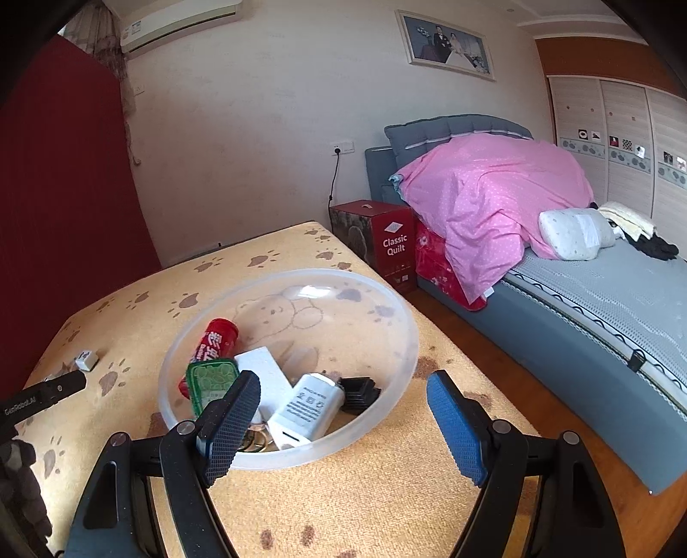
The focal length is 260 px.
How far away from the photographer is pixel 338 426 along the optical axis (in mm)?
166

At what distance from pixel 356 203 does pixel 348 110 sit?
68.6cm

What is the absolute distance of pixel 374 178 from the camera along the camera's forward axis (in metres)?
1.679

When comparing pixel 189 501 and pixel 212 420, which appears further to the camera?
pixel 212 420

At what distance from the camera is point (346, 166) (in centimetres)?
162.9

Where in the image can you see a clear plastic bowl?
(386, 300)

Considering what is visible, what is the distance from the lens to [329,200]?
166.2 centimetres

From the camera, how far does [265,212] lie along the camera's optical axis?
1.588 m

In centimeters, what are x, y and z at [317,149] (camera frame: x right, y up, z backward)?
(-18.0, 100.4, -151.6)

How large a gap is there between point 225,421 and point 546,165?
1.786 meters

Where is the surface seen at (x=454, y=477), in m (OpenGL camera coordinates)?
(0.065, -0.103, -0.122)

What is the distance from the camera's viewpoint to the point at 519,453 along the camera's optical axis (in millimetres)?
55

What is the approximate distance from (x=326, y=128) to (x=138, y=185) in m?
1.287

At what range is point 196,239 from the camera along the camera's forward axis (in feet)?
4.915

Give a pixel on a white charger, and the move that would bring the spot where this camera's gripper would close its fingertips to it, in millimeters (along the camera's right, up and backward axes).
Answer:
(307, 407), offset (-23, -24, -16)

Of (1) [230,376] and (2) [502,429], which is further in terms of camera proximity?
(1) [230,376]

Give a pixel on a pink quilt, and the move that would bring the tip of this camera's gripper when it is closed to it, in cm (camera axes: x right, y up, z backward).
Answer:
[493,193], offset (59.4, 47.7, -74.9)

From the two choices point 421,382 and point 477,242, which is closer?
point 421,382

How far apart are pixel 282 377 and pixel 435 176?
52.18 inches

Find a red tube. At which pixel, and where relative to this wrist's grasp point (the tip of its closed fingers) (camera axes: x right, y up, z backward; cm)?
(216, 338), offset (-12.1, 0.3, -9.7)

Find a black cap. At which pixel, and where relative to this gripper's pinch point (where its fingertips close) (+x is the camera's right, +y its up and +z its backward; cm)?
(360, 391), offset (0.9, -1.9, -3.2)

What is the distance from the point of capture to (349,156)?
5.264 feet

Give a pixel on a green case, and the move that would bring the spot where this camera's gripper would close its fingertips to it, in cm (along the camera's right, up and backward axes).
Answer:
(213, 379), offset (-9.8, -2.0, -4.3)
